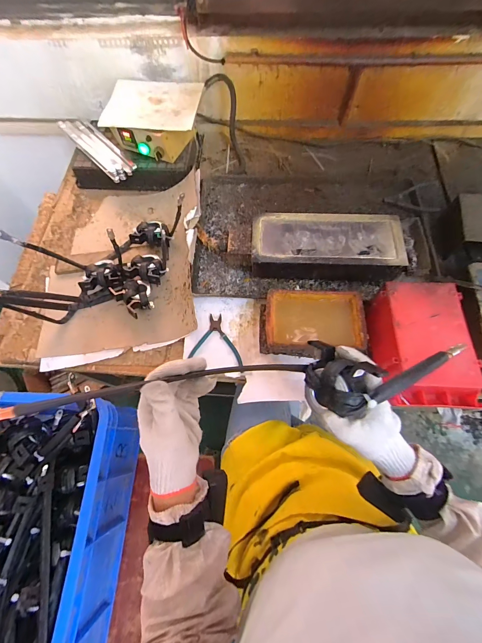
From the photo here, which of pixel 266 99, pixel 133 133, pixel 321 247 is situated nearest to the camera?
pixel 321 247

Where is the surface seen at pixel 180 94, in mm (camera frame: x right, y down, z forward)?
(-168, -630, 773)

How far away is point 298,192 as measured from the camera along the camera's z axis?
816 mm

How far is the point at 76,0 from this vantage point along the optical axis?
0.74 meters

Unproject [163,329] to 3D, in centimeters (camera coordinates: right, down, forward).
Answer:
(-19.0, 2.0, 68.5)

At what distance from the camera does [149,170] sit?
823mm

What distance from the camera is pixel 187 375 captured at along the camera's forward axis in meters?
0.32

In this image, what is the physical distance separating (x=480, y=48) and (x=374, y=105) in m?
0.26

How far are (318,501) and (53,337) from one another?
68.6cm

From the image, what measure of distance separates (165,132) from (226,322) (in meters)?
0.54

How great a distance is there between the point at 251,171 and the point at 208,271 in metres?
0.39

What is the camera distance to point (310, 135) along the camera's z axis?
94.0cm

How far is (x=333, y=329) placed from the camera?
0.60 metres

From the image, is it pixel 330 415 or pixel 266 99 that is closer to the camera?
pixel 330 415

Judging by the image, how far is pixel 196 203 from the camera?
0.72 m

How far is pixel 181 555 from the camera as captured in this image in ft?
1.01

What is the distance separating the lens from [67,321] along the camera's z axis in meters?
0.71

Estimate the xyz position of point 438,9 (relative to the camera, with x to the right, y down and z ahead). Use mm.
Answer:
(473, -746, 667)

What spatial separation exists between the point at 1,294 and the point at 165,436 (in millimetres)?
492

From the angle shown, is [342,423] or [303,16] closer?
[342,423]

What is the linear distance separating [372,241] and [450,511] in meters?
0.51

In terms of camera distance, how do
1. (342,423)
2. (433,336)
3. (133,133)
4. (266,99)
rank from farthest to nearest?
(266,99) → (133,133) → (433,336) → (342,423)

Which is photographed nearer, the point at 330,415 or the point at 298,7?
the point at 330,415
